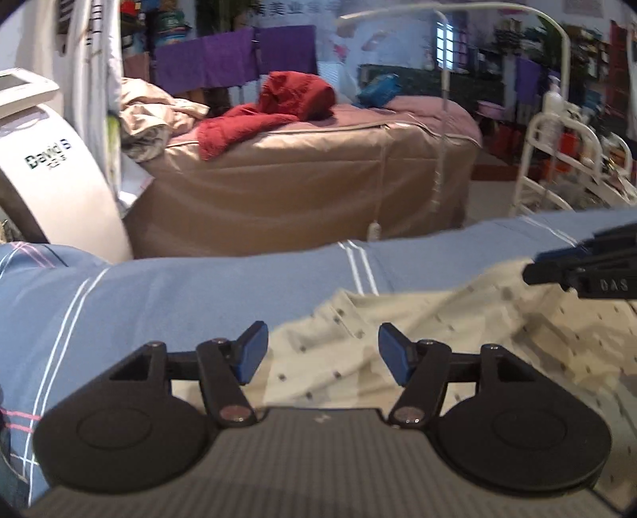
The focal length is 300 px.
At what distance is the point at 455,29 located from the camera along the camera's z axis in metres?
2.473

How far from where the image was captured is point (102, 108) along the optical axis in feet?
1.988

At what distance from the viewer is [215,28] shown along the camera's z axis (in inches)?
80.01

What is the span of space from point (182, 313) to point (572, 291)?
0.337 m

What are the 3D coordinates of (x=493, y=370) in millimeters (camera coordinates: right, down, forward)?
(52, 35, 72)

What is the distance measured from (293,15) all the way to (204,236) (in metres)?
2.903

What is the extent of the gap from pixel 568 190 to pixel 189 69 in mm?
2002

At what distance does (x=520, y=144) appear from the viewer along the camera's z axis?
193.4 centimetres

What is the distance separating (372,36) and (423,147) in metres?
2.754

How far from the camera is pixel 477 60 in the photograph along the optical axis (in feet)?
8.398

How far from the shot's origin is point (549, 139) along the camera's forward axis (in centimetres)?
71.3

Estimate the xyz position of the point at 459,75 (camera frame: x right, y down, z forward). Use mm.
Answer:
(1593, -2066, 2635)

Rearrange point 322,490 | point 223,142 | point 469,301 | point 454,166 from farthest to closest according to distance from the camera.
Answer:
point 454,166, point 223,142, point 469,301, point 322,490

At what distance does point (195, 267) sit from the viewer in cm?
27.2

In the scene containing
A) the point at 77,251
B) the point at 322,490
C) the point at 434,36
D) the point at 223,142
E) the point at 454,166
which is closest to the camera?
the point at 322,490

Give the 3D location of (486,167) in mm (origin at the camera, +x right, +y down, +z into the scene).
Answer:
(1329, -704, 2018)

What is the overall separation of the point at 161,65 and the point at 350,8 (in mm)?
2185

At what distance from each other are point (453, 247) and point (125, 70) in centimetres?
201.9

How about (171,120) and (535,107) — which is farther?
(535,107)

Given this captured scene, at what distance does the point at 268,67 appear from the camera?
1.435m

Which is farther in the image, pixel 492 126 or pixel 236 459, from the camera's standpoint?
pixel 492 126

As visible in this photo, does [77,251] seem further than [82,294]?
Yes

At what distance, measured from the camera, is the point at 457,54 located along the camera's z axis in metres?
2.680
